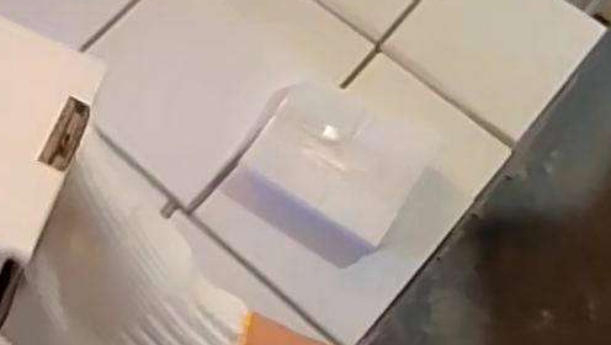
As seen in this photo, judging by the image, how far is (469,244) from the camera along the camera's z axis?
1426mm

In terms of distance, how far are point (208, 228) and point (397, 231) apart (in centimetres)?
20.0

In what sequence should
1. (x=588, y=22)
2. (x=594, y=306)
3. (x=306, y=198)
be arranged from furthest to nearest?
(x=594, y=306)
(x=588, y=22)
(x=306, y=198)

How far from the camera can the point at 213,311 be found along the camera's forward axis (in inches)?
13.26

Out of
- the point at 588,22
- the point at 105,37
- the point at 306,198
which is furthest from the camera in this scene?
the point at 588,22

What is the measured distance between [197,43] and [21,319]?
2.047 feet

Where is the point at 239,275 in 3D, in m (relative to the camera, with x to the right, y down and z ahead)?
(-0.070, 0.109, 0.782)

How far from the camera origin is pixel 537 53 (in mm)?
973

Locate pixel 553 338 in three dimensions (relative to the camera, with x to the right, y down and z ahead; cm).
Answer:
(46.6, 31.1, 137.8)

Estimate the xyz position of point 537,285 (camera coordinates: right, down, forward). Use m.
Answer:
(0.449, 0.218, 1.419)

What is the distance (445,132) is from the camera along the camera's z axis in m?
0.968

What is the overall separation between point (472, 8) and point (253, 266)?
481 mm

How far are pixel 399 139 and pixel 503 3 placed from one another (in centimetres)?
34.1

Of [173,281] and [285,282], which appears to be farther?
[285,282]

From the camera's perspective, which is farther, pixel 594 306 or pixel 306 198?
pixel 594 306

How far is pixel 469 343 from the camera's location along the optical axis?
1403 millimetres

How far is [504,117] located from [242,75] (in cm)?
34.4

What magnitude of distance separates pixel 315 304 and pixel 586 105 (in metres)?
1.093

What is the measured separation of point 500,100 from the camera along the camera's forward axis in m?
0.964

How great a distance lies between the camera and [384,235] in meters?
0.756

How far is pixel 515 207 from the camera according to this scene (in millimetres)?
1438

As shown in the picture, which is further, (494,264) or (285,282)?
(494,264)

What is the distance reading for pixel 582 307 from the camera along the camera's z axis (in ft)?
4.590
